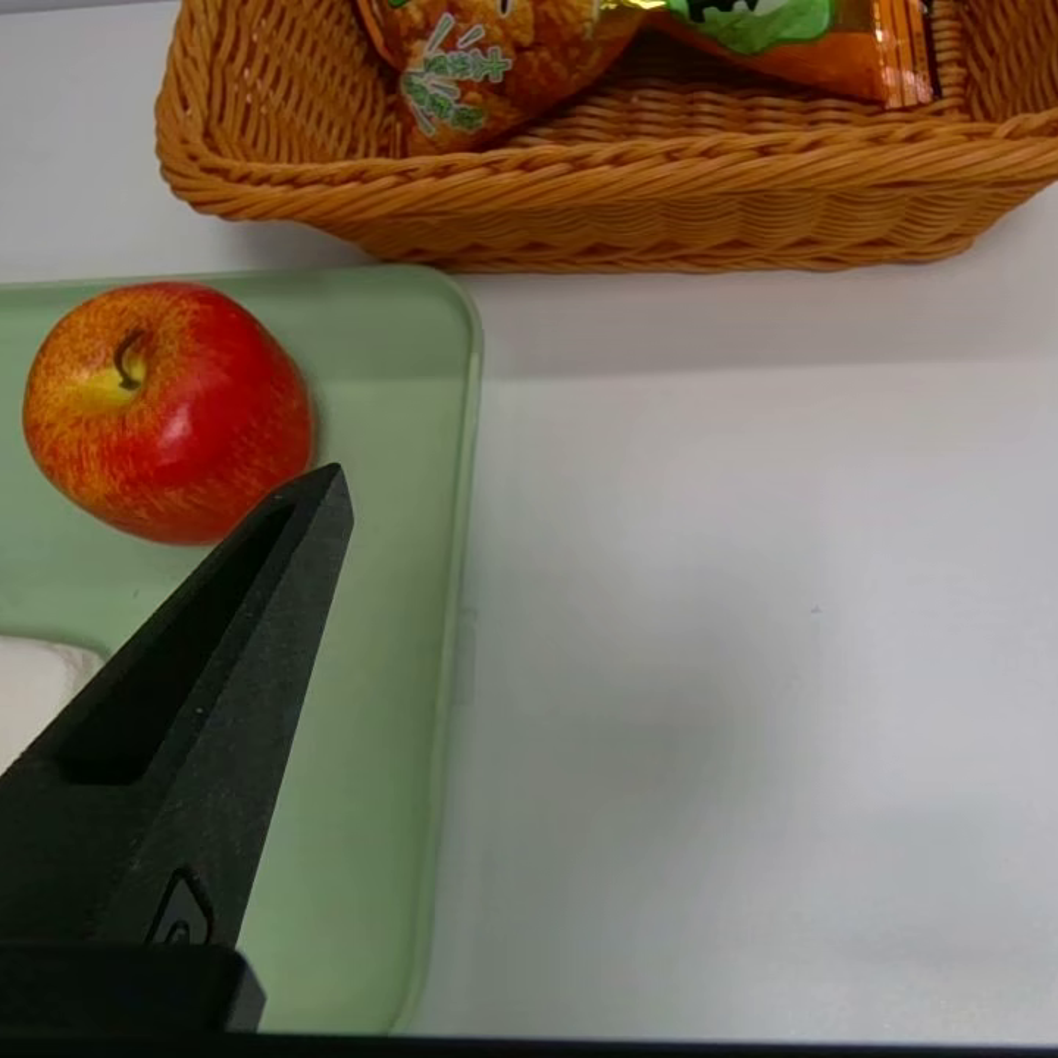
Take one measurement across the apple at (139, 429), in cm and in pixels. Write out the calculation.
Physical span ≈ 7.3 cm
Edges: (62, 492), (264, 328)
Span in pixels = √((264 - 62)² + (492 - 328)²) = 260 px
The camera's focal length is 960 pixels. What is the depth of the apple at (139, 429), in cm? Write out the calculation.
Depth = focal length · physical span / span in pixels = 960 · 7.3 / 260 = 27.0 cm
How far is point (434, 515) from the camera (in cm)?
31.9
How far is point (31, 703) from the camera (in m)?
0.282
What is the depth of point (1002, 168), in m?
0.248
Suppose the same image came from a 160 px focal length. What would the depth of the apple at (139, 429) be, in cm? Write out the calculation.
Depth = focal length · physical span / span in pixels = 160 · 7.3 / 260 = 4.5 cm
